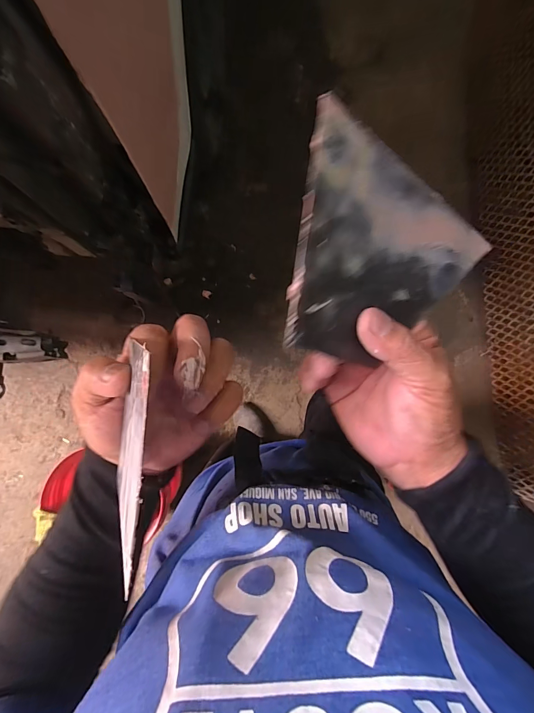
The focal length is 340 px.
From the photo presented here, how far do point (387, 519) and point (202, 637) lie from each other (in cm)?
18.7

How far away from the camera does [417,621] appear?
18.8 centimetres

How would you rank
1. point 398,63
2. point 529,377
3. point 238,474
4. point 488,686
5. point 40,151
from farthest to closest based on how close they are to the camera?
point 398,63 → point 529,377 → point 40,151 → point 238,474 → point 488,686

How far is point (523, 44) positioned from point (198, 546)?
1.863 meters

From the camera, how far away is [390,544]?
0.269 meters

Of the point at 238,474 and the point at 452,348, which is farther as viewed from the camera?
the point at 452,348

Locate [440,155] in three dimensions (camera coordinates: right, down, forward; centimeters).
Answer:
(74.0, -85.5, 146.2)

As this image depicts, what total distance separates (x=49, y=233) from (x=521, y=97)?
5.239 ft

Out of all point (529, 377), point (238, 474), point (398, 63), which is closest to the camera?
point (238, 474)

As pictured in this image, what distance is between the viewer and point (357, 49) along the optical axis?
4.876 feet

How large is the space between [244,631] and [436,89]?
196.4 cm

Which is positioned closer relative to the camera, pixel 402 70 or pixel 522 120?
pixel 522 120

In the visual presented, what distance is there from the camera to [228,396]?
23.0 cm

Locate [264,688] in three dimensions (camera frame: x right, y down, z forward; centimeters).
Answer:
(-0.1, 15.0, 15.6)

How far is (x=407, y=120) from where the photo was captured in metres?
1.536

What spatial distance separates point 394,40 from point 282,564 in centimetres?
198.1

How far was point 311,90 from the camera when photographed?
1.600 m

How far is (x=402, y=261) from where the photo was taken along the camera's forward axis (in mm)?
189

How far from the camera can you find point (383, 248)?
17.9 cm

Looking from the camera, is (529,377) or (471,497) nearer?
(471,497)

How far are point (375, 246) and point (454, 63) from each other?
6.093 feet

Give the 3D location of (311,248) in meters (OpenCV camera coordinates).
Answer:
(0.021, -0.050, 0.160)

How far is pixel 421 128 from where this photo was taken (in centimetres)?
150.3
